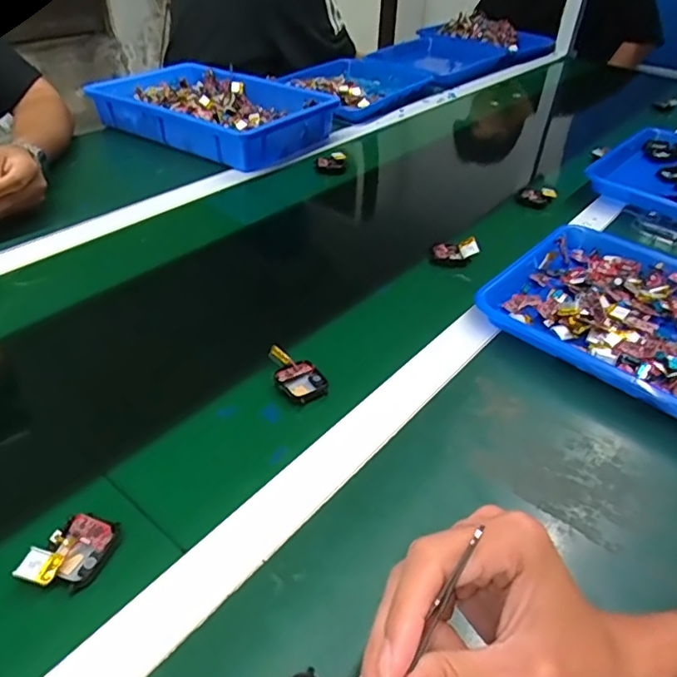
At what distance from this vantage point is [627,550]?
377 millimetres

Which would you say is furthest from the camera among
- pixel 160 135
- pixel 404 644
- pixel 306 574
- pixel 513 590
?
pixel 160 135

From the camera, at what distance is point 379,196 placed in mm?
2674

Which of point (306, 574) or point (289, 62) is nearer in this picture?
point (306, 574)

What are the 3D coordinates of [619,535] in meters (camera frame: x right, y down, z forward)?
(0.197, 0.138, 0.387)

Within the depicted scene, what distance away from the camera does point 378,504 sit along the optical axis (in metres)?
0.392

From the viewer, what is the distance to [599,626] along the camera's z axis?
24.9 centimetres

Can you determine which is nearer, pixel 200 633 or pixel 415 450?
pixel 200 633

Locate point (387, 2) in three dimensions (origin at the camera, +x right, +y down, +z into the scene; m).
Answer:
(0.184, -1.249, 2.055)

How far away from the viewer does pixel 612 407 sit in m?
0.498

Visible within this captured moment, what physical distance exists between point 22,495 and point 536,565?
106.9 centimetres

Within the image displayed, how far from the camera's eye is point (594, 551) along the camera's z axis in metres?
0.375

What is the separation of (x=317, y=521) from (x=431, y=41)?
139.1cm

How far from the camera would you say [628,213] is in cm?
78.1

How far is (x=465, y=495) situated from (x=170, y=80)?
961 millimetres

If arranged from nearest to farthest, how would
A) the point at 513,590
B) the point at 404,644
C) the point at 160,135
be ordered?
1. the point at 404,644
2. the point at 513,590
3. the point at 160,135

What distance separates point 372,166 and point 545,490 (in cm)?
228.8

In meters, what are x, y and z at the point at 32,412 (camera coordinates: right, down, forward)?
(-0.586, 0.141, 1.059)

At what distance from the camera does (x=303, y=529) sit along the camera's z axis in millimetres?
372

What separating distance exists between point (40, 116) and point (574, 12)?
1.382m

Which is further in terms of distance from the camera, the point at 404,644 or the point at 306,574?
the point at 306,574

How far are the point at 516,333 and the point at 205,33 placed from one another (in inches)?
40.26

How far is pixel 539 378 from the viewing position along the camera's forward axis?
0.518 meters
